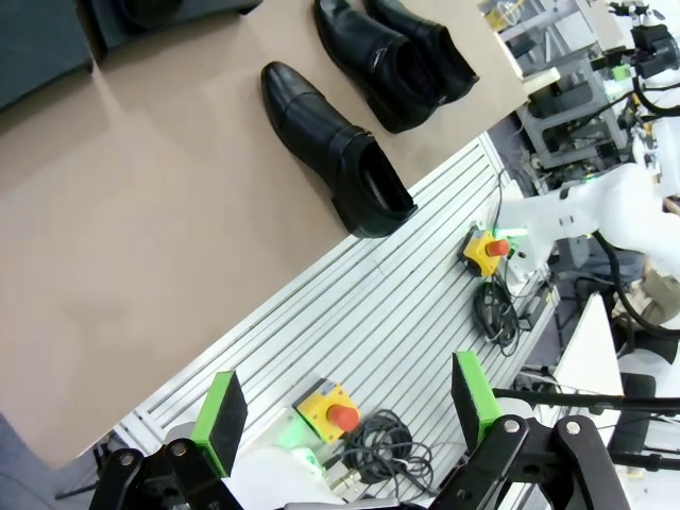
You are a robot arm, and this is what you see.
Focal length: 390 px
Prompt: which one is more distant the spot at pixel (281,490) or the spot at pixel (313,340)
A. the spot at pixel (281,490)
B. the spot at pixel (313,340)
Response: B. the spot at pixel (313,340)

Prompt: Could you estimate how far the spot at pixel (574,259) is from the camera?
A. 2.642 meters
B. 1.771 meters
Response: B. 1.771 meters

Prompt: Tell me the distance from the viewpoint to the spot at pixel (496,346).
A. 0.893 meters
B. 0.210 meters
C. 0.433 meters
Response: A. 0.893 meters

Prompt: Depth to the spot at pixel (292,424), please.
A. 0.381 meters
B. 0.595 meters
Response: B. 0.595 meters

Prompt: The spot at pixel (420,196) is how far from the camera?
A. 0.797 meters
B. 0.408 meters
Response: A. 0.797 meters

